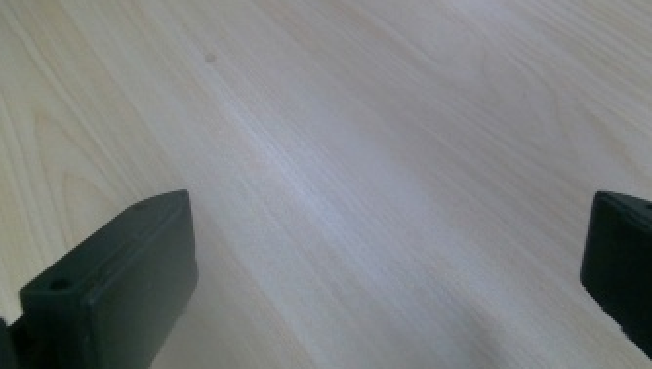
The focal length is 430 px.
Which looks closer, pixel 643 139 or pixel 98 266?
pixel 98 266

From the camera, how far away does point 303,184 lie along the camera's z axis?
0.558ft

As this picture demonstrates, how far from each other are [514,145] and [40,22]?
24.8cm

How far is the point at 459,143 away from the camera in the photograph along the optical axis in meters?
0.172

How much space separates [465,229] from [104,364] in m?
0.124

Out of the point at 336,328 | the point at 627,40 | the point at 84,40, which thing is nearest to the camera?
the point at 336,328

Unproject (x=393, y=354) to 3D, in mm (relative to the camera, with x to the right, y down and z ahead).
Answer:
(22, 55, 137)

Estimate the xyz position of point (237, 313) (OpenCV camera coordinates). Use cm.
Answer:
(-3.0, 4.4, 14.8)

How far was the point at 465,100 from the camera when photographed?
0.182 meters

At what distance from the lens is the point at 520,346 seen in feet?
0.439

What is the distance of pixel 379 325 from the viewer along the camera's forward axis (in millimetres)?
142

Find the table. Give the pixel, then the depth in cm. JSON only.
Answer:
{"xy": [377, 92], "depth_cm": 18.9}

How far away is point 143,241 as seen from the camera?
73 mm

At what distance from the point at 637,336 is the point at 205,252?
0.133 m

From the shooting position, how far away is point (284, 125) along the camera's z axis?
0.185 metres

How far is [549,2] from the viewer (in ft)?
0.678

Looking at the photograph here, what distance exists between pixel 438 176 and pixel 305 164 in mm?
54

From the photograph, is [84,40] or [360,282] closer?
[360,282]
